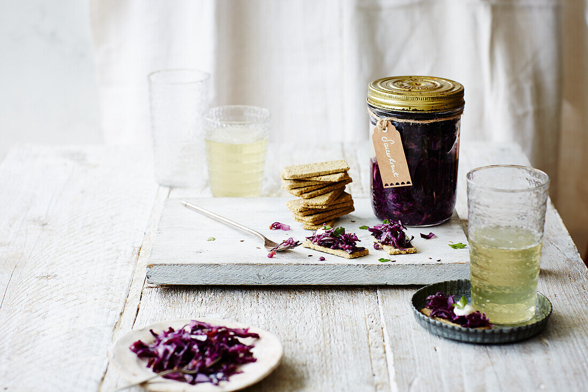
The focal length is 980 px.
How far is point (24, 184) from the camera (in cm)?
132.6
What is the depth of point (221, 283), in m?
1.013
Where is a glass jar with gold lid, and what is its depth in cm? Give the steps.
Pixel: (415, 147)
Edges: (413, 225), (416, 76)
Size in pixels = √((416 - 413)² + (225 - 76)²) = 149 px
Actual size ≈ 16.3 cm
Depth = focal length × actual size / size in pixels = 980 × 16.3 / 149 = 107.2 cm
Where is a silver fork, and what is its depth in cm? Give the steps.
Pixel: (233, 224)
Edges: (182, 201), (285, 250)
Size in pixels = √((285 - 182)² + (250 - 201)²) = 114 px
Actual size ≈ 12.9 cm
Depth = focal length × actual size / size in pixels = 980 × 12.9 / 114 = 110.9 cm
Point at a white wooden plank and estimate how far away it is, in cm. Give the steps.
Pixel: (295, 263)
Edges: (156, 242), (466, 259)
Size in pixels = √((466 - 156)² + (259 - 242)²) = 310 px
Actual size ≈ 32.5 cm
Depth = focal length × actual size / size in pixels = 980 × 32.5 / 310 = 102.7 cm
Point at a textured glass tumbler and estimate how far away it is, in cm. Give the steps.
Pixel: (506, 239)
Edges: (504, 323), (507, 165)
Size in pixels = √((507 - 504)² + (323 - 165)²) = 158 px
Actual size ≈ 14.6 cm
Depth = focal length × actual size / size in pixels = 980 × 14.6 / 158 = 90.6 cm
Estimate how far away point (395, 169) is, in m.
1.063
